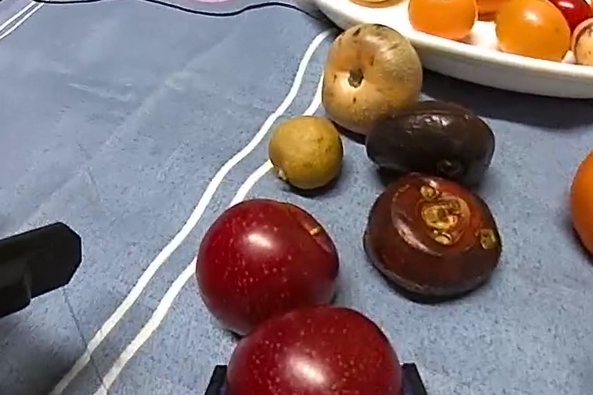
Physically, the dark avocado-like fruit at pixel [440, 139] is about 4 centimeters in length.
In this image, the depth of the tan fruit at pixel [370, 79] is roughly 18 centimeters.
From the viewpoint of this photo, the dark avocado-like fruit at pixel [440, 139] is 14 centimeters away.
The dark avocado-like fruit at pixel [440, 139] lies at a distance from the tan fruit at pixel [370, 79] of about 5 centimeters.
